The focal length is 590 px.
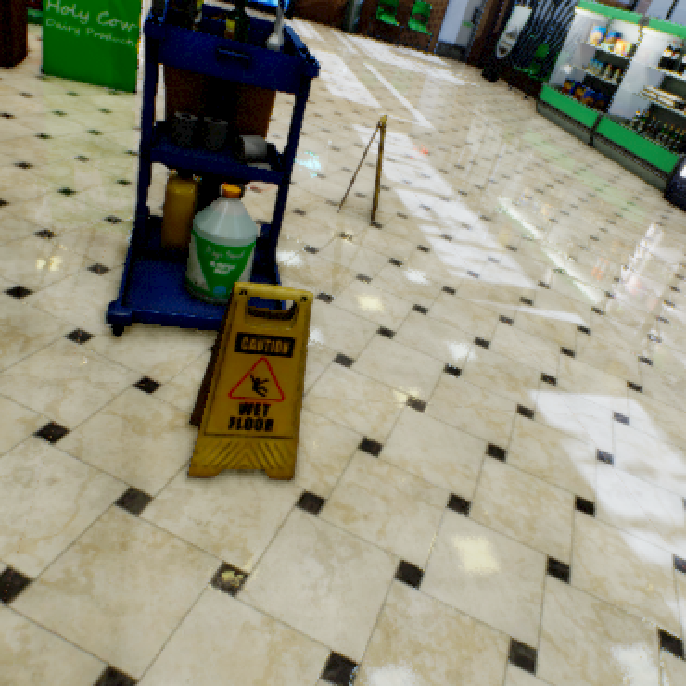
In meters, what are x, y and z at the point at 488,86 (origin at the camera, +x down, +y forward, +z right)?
(-5.93, 13.70, 3.38)

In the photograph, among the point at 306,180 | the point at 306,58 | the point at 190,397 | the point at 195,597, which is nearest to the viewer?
the point at 195,597

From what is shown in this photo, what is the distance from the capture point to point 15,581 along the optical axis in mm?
1736

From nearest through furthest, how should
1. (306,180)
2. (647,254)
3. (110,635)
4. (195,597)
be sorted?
(110,635) → (195,597) → (306,180) → (647,254)

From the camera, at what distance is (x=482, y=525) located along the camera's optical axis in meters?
2.35

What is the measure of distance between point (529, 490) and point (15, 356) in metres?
2.26

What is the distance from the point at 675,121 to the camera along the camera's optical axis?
9.52 meters

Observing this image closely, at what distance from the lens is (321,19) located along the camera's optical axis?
49.3 feet

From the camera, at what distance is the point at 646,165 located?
29.3 feet

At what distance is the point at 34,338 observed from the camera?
2.63 m

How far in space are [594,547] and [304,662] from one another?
1.33m

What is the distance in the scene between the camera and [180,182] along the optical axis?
10.4 feet

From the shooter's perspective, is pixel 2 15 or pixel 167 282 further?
pixel 2 15

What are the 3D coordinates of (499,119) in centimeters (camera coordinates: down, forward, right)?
(-390, 1035, 275)

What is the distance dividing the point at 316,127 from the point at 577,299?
3728 millimetres

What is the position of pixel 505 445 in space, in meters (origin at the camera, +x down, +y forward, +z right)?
(0.49, 2.81, 0.78)

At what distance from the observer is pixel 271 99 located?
3.40 m

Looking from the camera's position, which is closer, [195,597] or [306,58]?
[195,597]

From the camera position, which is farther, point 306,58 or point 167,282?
point 167,282

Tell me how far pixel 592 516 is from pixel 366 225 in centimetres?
287

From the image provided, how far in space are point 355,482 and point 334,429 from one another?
0.31 metres

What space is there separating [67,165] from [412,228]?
2.60 m

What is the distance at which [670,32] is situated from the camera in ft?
28.6
